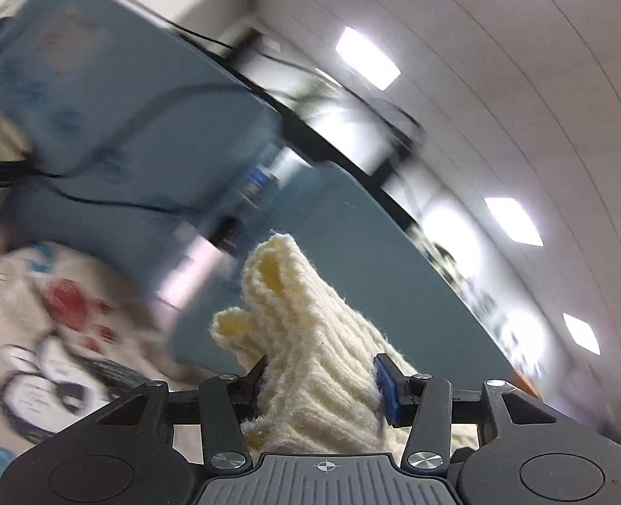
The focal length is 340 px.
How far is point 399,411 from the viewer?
9.3 cm

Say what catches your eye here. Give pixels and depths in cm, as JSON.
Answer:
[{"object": "cream knit garment", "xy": [308, 331], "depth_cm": 11.3}, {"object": "cartoon-print cloth", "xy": [56, 353], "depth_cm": 15.0}]

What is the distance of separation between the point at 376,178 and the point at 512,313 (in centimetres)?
473.1

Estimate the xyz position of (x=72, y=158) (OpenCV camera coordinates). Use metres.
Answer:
(-0.246, -0.102, 0.276)

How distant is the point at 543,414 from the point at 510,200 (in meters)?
3.517

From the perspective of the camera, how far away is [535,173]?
2298 millimetres

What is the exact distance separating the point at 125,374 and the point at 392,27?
288.7 cm

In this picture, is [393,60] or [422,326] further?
[393,60]

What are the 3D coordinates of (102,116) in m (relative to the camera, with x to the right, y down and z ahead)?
(-0.211, -0.142, 0.275)

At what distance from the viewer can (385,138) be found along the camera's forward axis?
427 millimetres

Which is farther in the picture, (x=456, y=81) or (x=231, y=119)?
(x=456, y=81)

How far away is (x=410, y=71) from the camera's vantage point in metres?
2.577

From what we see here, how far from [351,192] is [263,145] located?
0.339ft

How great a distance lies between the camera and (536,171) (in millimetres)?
2272

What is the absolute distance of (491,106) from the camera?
7.020ft

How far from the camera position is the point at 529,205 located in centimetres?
271.0

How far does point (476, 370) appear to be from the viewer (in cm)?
43.1

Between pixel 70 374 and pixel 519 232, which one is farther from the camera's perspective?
pixel 519 232
